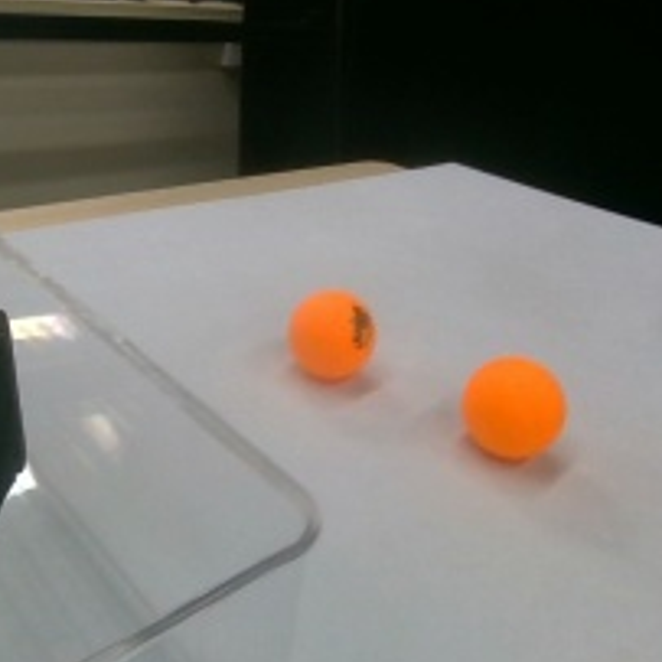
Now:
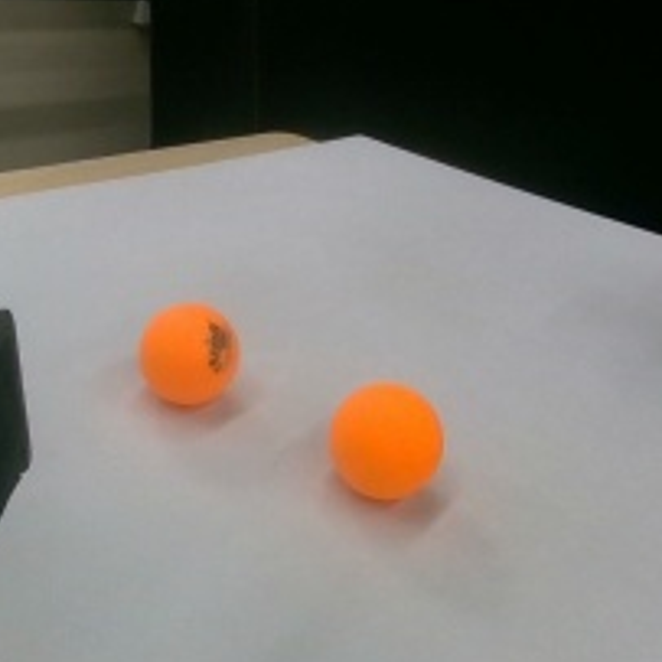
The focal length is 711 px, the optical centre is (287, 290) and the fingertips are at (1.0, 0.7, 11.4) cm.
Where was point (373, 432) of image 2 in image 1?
[503, 398]
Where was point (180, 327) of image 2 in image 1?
[327, 309]
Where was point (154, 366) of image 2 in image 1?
[303, 343]
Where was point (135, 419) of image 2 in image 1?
[283, 390]
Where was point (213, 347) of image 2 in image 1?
[356, 326]
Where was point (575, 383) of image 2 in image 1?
out of view
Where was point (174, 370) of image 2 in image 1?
[322, 345]
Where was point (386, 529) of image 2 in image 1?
[515, 484]
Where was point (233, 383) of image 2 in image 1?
[369, 361]
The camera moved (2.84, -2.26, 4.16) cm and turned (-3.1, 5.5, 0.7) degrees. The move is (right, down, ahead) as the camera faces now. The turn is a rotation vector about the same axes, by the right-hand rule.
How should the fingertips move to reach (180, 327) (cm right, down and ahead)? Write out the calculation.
Same point in image 1: (327, 309)
Lens distortion: small
Without the rotation = (327, 309) rotated by (3.1, -5.5, -0.7) degrees = (259, 270)
Parallax in x = 259 - 180 = 79 px
Pixels from centre = 259 - 287 = -28 px
Depth = (focal length · move right - pixels from centre · move ahead) / parallax = (711 · 2.84 - (-28) · 4.16) / 79 = (2019.24 - (-116.48)) / 79 = 2135.72 / 79 = 27.0 cm
Right of the camera = (x - centre x) · depth / focal length = (180 - 287) · 27.0 / 711 = -4.1 cm
Down from the camera = (y - centre y) · depth / focal length = (327 - 290) · 27.0 / 711 = 1.4 cm
Offset = (right, down, depth) - fingertips = (-4.1, 1.4, 27.0) - (1.0, 0.7, 11.4) = (-5.1, 0.7, 15.6) cm
Between the fingers? no
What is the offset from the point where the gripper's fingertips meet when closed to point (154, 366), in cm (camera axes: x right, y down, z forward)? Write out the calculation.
Same point in image 1: (303, 343)
Lens distortion: small
Without the rotation = (303, 343) rotated by (3.1, -5.5, -0.7) degrees = (235, 305)
Parallax in x = 235 - 154 = 81 px
Pixels from centre = 235 - 287 = -52 px
Depth = (focal length · move right - pixels from centre · move ahead) / parallax = (711 · 2.84 - (-52) · 4.16) / 81 = (2019.24 - (-216.32)) / 81 = 2235.56 / 81 = 27.6 cm
Right of the camera = (x - centre x) · depth / focal length = (154 - 287) · 27.6 / 711 = -5.2 cm
Down from the camera = (y - centre y) · depth / focal length = (366 - 290) · 27.6 / 711 = 3.0 cm
Offset = (right, down, depth) - fingertips = (-5.2, 3.0, 27.6) - (1.0, 0.7, 11.4) = (-6.2, 2.3, 16.2) cm
Between the fingers? no
